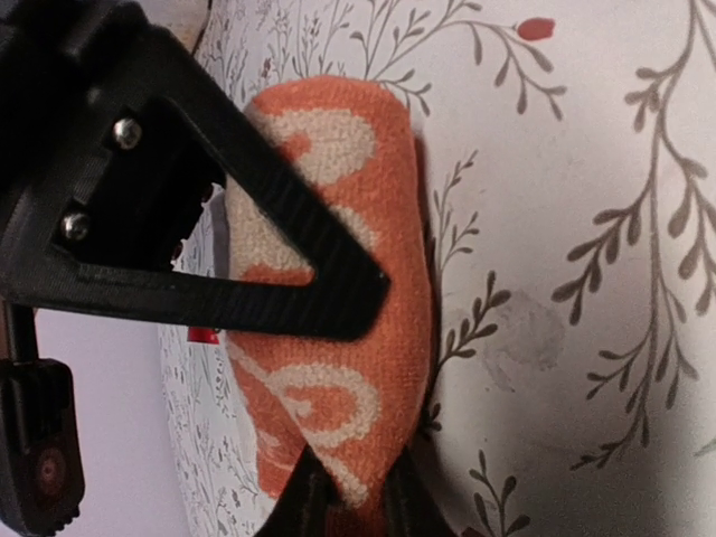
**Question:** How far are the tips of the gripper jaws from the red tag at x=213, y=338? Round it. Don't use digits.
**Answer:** Nineteen centimetres.

